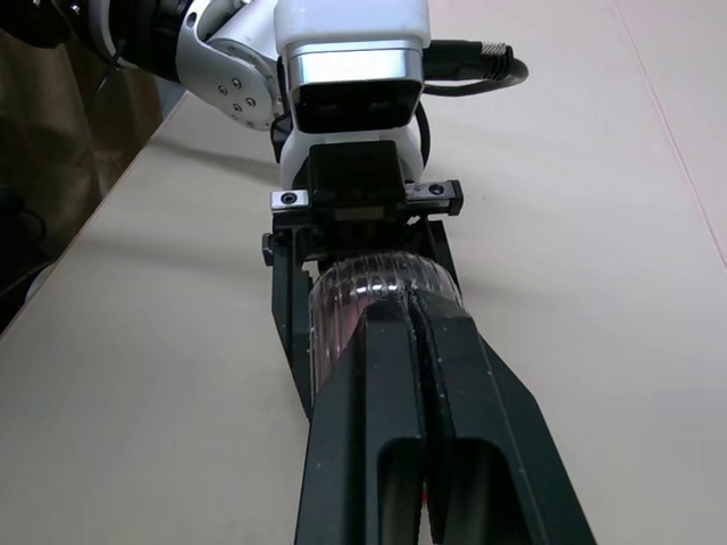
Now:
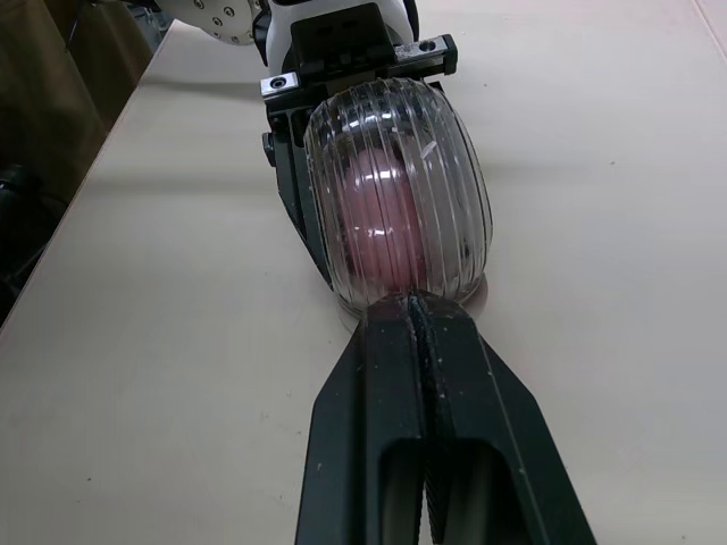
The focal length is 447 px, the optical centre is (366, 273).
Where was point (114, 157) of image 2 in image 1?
[111, 216]
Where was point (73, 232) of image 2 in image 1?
[56, 291]
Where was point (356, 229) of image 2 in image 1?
hidden
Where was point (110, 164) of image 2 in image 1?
[106, 222]
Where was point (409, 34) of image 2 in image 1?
[419, 164]
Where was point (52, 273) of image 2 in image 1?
[27, 334]
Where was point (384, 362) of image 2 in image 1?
on the gripper
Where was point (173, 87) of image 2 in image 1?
[182, 152]
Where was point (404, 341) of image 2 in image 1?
on the gripper
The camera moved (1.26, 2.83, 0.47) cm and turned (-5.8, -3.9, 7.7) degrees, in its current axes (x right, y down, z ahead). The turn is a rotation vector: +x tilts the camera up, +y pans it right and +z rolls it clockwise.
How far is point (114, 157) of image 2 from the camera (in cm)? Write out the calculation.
Same point in image 1: (111, 216)
Lens distortion: small
With the camera's turn undone = (111, 216) rotated by (5.8, 3.9, -7.7) degrees = (138, 205)
Parallax in y = 205 - 157 = 48 px
Pixels from centre = 205 - 273 = -68 px
Depth = (focal length × move down - pixels from centre × move ahead) / parallax = (447 × 2.83 - (-68) × 0.47) / 48 = (1265.01 - (-31.96)) / 48 = 1296.97 / 48 = 27.0 cm
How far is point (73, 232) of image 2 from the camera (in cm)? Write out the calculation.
Same point in image 1: (56, 291)
Lens distortion: small
With the camera's turn undone = (56, 291) rotated by (5.8, 3.9, -7.7) degrees = (102, 284)
Parallax in y = 284 - 232 = 52 px
Pixels from centre = 284 - 273 = 11 px
Depth = (focal length × move down - pixels from centre × move ahead) / parallax = (447 × 2.83 - 11 × 0.47) / 52 = (1265.01 - 5.17) / 52 = 1259.84 / 52 = 24.2 cm
